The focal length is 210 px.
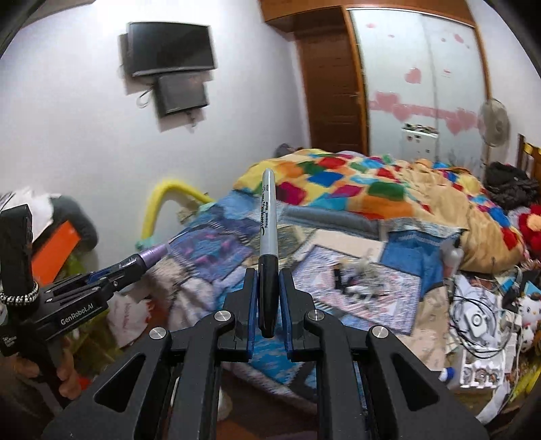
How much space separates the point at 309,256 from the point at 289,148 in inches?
78.39

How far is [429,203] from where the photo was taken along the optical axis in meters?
0.648

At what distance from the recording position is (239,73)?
5.246 feet

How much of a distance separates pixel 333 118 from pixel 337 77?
0.623 meters

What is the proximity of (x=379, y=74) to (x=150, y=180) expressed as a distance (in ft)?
7.438

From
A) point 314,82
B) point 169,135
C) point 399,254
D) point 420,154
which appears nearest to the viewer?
point 399,254

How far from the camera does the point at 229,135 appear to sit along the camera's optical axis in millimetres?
1704

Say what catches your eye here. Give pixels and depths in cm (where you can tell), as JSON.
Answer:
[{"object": "black cap", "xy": [268, 293]}, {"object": "yellow foam tube", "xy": [153, 205], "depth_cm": 119.2}]

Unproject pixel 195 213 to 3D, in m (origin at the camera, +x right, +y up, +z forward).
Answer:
(-0.526, 0.085, 1.545)

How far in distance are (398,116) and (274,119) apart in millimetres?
1409

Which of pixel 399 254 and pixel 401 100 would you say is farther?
pixel 401 100

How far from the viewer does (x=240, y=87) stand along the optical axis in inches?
65.43

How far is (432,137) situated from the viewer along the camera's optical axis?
1.241 m

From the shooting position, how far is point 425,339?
29.8 centimetres

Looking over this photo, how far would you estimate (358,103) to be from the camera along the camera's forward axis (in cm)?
223.1

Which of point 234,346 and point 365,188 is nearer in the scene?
point 234,346

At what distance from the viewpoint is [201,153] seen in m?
1.493

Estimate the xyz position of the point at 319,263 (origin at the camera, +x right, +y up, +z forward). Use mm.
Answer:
(146, -103, 524)
